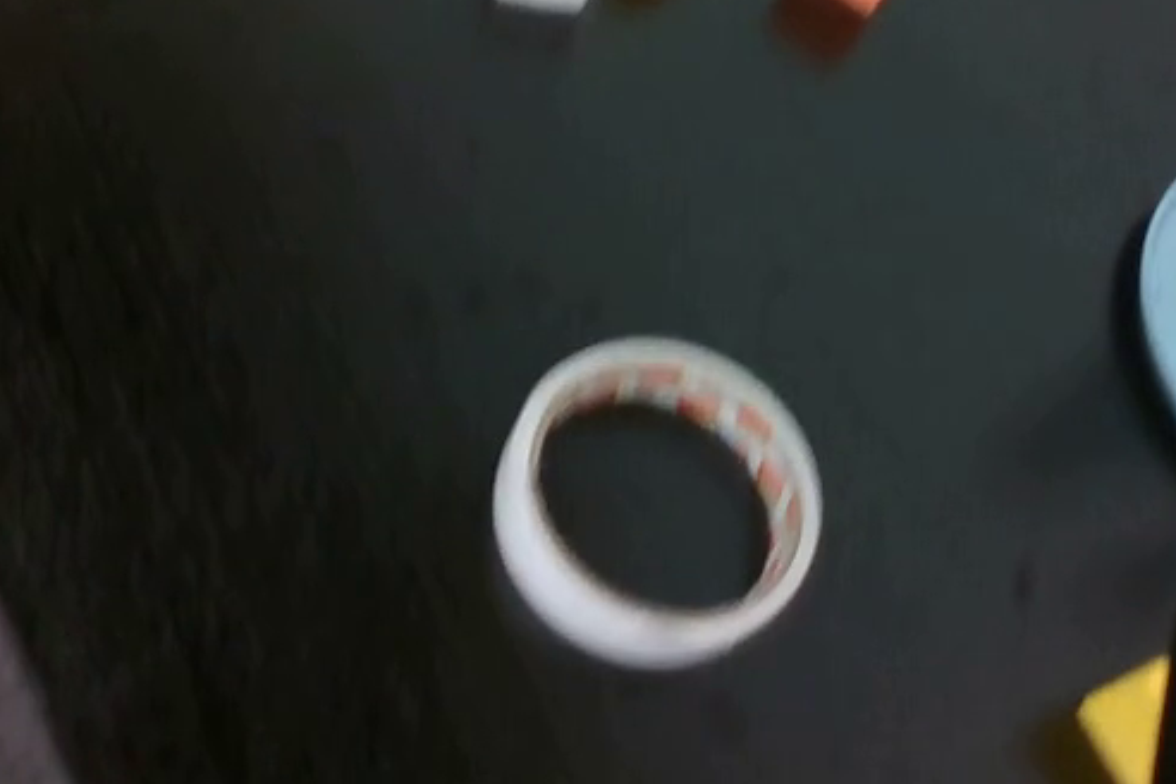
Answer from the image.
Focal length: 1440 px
> Quick one: the tape roll narrower than 20 cm? (Y/N)
Y
> Relative to the yellow block at (1122, 711), how far left/right, up/down and forward/back is the tape roll at (677, 376), using the camera's directions?
12.3 cm to the left, 9.2 cm up, 0.6 cm forward
